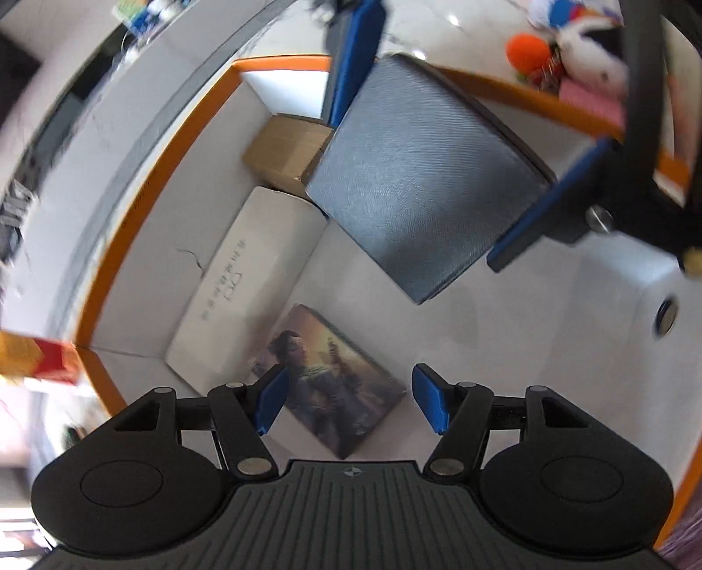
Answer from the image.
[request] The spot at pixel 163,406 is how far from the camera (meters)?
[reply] 0.079m.
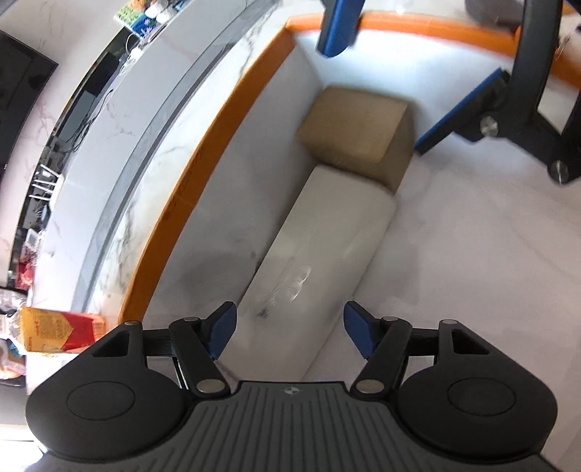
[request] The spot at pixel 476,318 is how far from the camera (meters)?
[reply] 0.144m.
